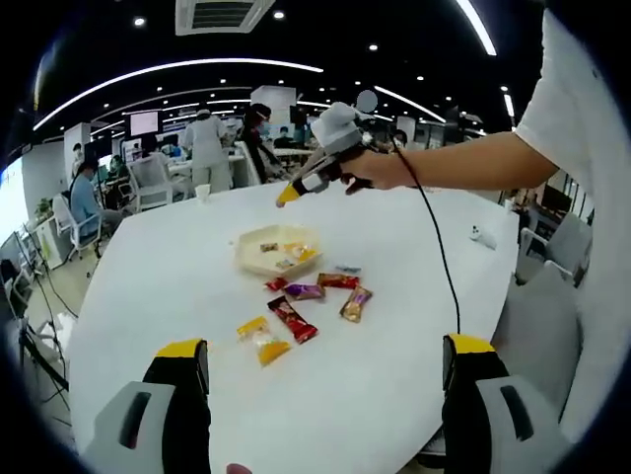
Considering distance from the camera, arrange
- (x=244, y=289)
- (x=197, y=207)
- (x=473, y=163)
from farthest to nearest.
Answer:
(x=197, y=207)
(x=244, y=289)
(x=473, y=163)

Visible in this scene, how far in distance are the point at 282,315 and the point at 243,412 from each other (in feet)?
0.57

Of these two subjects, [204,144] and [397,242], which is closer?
[397,242]

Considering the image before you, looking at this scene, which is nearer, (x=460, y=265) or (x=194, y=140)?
(x=460, y=265)

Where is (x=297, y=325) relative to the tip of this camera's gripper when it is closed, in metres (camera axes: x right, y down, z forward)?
(-0.036, 0.080, 0.187)

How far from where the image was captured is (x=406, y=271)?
1.535 feet

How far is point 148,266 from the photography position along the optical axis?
416 millimetres

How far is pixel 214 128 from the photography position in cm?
180.8

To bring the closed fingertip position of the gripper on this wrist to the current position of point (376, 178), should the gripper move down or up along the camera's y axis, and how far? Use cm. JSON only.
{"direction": "up", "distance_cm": 15.3}

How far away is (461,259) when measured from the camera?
0.52 meters

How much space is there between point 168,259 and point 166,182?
1.67 meters

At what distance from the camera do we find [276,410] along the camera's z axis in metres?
0.20

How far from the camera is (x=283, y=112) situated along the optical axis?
13.742 feet

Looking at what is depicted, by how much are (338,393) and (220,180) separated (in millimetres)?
2426

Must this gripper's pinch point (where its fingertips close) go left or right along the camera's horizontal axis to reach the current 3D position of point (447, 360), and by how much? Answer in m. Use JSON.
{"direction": "right", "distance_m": 0.066}

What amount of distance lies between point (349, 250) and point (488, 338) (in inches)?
15.78

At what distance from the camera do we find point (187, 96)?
3.78 meters

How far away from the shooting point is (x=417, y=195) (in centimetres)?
111.5

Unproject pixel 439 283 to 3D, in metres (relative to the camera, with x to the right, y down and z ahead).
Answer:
(0.273, 0.096, 0.425)

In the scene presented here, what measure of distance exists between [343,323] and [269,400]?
0.18 meters

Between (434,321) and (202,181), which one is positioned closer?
(434,321)

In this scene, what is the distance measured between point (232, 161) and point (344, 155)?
276.8 centimetres

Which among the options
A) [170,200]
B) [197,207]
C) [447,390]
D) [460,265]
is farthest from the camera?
[170,200]

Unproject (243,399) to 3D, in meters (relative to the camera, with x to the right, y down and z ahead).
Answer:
(-0.102, 0.203, 0.201)

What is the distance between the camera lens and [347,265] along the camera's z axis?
48.2cm

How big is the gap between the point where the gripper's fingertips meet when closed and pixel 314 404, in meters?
0.18

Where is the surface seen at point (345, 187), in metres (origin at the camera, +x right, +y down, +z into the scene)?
(0.130, -0.302, 1.117)
